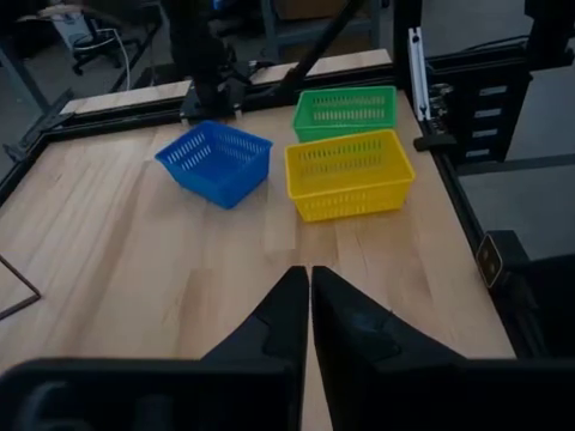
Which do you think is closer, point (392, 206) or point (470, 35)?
point (392, 206)

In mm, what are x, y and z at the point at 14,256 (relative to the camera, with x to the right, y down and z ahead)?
(-405, 61, 561)

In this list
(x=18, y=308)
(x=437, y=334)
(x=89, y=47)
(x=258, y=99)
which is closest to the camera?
(x=437, y=334)

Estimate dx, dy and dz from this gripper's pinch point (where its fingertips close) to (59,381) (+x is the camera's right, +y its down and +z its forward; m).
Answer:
(-0.027, -0.006, -0.076)

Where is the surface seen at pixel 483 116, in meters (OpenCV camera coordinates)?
(0.374, -0.189, 0.749)

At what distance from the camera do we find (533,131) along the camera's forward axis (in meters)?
1.92

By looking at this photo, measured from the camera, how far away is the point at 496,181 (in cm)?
170.7

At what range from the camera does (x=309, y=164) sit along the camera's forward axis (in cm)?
56.7

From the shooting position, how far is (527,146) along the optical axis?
1838mm

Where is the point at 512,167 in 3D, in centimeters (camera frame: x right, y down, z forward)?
(100.4, -21.7, 175.4)

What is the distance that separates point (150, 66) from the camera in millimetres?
3105

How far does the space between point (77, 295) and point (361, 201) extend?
38.3 cm

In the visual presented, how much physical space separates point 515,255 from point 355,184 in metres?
0.24

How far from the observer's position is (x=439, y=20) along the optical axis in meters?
2.97

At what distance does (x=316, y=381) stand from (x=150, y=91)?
775 mm

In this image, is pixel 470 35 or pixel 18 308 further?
pixel 470 35

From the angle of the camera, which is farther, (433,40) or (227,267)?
(433,40)

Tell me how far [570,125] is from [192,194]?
6.711 ft

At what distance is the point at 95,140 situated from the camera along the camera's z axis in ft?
2.54

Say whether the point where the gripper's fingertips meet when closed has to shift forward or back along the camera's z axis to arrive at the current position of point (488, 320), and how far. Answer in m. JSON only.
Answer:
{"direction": "forward", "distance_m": 0.282}

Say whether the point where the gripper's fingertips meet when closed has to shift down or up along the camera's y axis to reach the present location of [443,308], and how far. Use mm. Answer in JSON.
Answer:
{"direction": "down", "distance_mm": 77}

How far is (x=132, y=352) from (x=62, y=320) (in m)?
0.12

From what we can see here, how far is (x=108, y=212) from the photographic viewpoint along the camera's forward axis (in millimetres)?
604

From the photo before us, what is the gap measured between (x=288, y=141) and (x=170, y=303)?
0.34 meters

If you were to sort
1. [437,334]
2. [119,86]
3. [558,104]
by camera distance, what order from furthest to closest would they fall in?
1. [119,86]
2. [558,104]
3. [437,334]

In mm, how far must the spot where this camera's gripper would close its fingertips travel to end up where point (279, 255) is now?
381

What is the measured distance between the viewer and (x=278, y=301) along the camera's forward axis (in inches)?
3.19
